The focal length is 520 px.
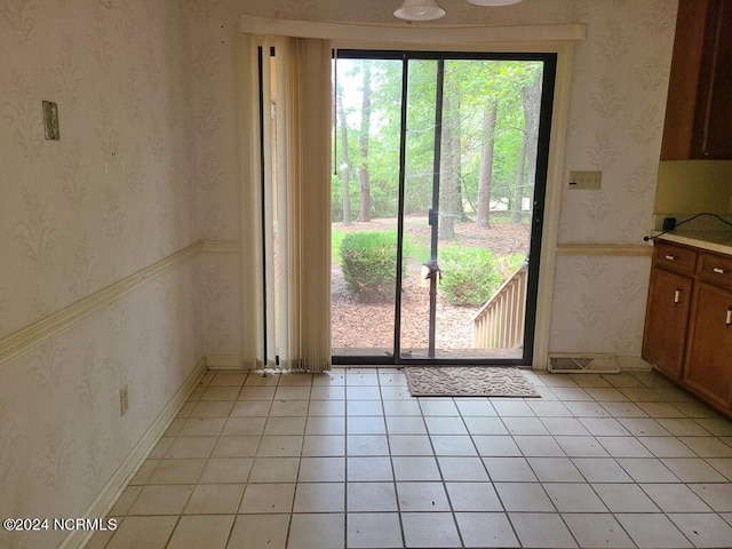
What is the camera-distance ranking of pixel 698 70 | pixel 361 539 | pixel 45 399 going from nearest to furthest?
1. pixel 45 399
2. pixel 361 539
3. pixel 698 70

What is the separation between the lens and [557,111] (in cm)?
316

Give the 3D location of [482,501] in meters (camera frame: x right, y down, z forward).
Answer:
(0.46, 0.89, 2.05)

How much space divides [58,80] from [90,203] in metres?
0.41

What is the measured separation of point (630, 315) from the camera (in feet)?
11.2

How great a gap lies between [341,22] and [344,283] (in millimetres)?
1549

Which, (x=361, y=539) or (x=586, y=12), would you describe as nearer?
(x=361, y=539)

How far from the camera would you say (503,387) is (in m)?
3.15

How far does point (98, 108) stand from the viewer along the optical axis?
188 centimetres

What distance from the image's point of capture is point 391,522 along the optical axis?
1927 mm

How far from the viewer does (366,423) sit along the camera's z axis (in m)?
2.67

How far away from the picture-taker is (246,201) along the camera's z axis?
10.3ft

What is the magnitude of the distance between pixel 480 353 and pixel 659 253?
1285 millimetres

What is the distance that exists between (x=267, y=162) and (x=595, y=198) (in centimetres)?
205

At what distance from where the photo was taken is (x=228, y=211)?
3.19m

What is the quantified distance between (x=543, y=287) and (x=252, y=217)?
1896 millimetres

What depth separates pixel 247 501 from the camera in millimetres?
2029

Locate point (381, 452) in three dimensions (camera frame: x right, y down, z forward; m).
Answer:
(0.07, 0.82, 2.40)

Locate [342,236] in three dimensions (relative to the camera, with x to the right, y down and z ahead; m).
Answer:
(-0.15, -0.24, 3.31)

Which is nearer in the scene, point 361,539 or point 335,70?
point 361,539

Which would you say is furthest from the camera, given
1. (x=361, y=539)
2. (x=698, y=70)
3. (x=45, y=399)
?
(x=698, y=70)

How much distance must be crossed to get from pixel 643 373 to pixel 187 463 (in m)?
2.84

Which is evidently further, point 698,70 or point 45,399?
point 698,70
